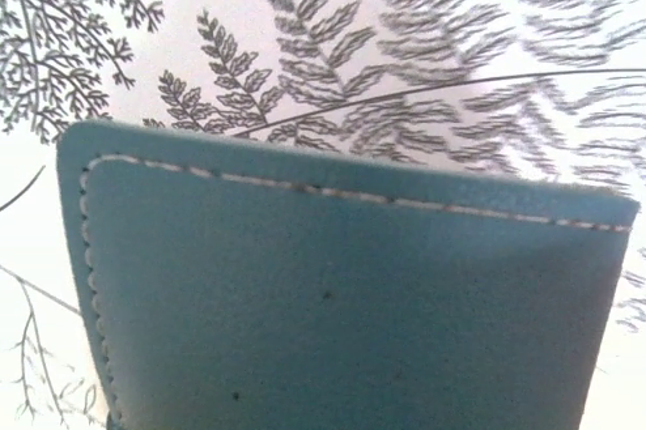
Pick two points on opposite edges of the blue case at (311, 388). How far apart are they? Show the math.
True span ≈ 6.3 cm
Endpoints: (94, 358), (579, 425)
Span in pixels = √((579 − 94)² + (425 − 358)²) = 490 px
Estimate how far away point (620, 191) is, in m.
0.093
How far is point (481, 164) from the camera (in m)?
0.092
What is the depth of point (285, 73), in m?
0.089
